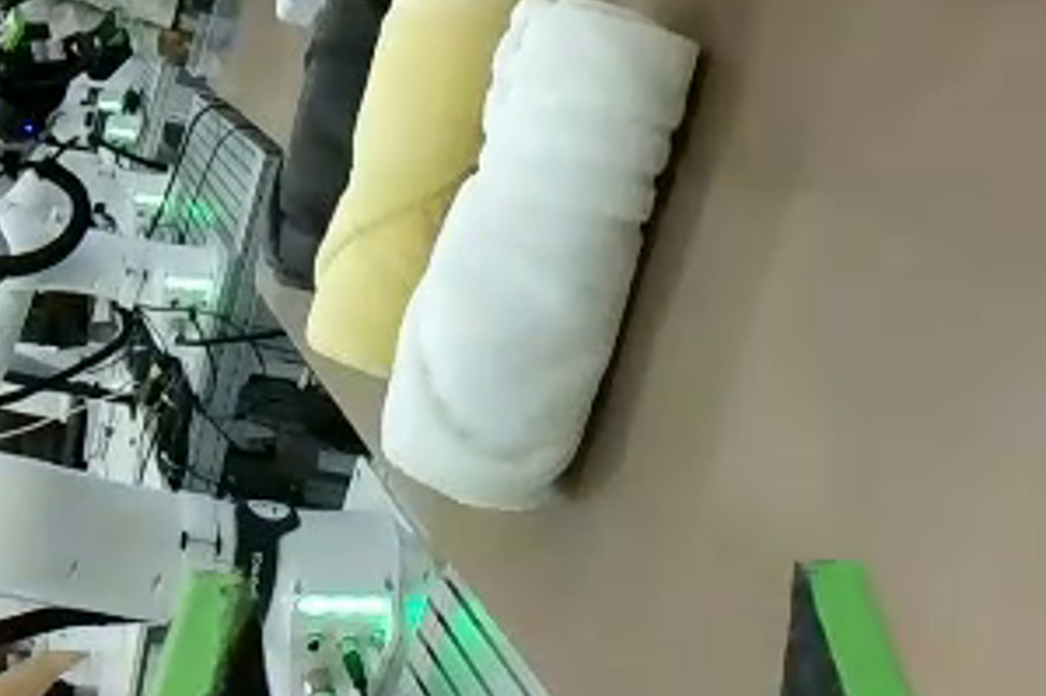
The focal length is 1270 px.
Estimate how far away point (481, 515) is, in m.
0.62
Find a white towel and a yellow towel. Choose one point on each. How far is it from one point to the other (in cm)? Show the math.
White towel: pixel (509, 341), depth: about 49.5 cm
Yellow towel: pixel (446, 26), depth: about 64.2 cm
Gap in the image plane: about 16.2 cm
Depth gap = 64.2 - 49.5 = 14.7 cm
Total distance = sqrt(gap in the image plane^2 + depth gap^2) = sqrt(16.2^2 + 14.7^2) = 21.9 cm
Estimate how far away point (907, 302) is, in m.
0.38
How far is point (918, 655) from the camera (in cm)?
33.9
